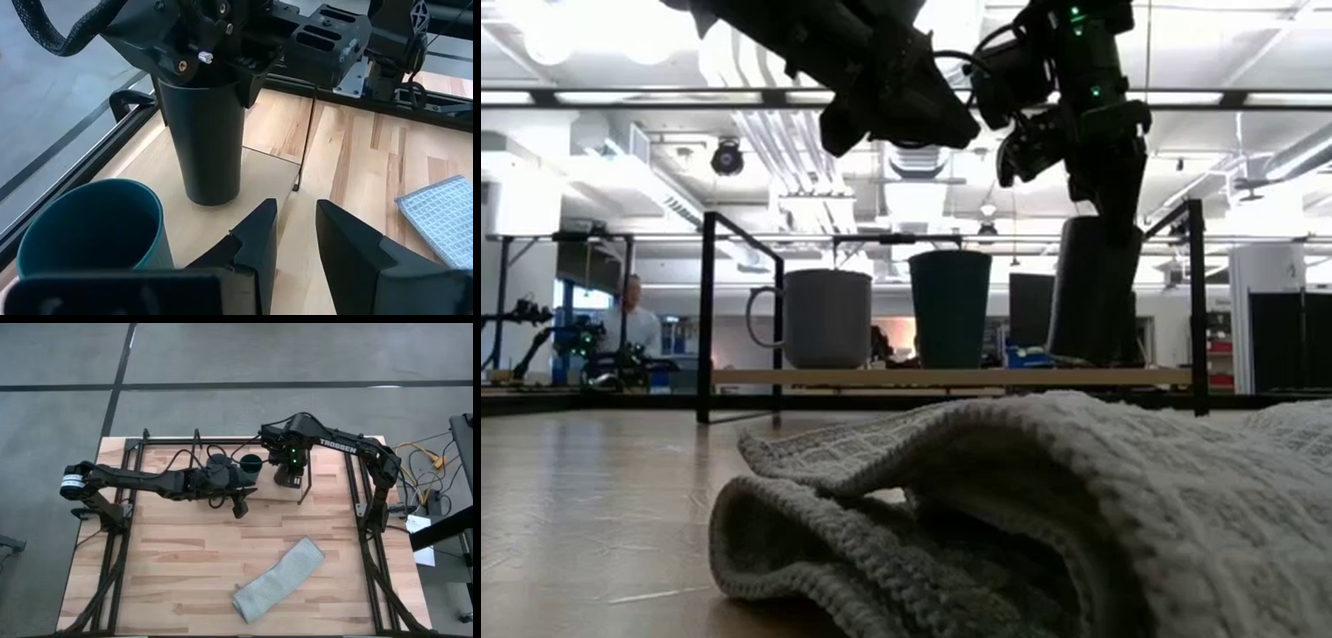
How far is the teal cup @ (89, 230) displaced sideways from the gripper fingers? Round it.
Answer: 0.15 metres left
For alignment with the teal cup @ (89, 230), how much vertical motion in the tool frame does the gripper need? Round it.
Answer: 0.07 metres down
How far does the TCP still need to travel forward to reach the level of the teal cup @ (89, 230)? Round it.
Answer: 0.08 metres
